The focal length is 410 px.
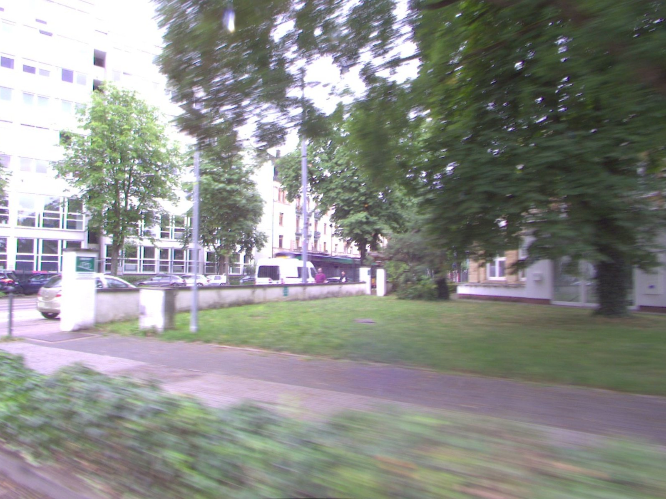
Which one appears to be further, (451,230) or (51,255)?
(51,255)

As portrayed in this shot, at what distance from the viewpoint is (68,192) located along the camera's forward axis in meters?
35.7

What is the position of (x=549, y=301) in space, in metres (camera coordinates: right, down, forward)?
(9.97, 2.33, 19.46)

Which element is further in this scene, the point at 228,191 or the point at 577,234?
the point at 228,191

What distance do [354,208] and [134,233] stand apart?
66.1 ft

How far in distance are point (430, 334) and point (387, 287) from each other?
2065 cm

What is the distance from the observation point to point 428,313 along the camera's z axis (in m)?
13.7

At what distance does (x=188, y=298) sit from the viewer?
40.5 feet

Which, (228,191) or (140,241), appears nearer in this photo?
(228,191)

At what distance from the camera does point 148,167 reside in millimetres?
32488

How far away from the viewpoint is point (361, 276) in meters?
25.7

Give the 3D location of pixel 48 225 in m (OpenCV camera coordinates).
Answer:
(-26.43, -2.18, 36.45)

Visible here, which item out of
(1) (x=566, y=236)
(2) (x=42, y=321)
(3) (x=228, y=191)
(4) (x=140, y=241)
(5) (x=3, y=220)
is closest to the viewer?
(1) (x=566, y=236)

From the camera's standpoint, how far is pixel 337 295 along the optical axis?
71.6 feet

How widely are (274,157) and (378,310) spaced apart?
36.6 feet

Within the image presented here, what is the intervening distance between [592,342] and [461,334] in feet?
7.36

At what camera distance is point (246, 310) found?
12.7 meters

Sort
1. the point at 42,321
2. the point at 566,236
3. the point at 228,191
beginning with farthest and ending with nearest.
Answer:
1. the point at 228,191
2. the point at 42,321
3. the point at 566,236

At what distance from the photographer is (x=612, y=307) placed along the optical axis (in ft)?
41.0

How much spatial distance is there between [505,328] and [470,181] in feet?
11.7

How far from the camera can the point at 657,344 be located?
7.55m

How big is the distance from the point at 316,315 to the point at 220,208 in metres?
9.97

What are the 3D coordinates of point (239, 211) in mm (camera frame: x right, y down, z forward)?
(-4848, -1887, 20812)
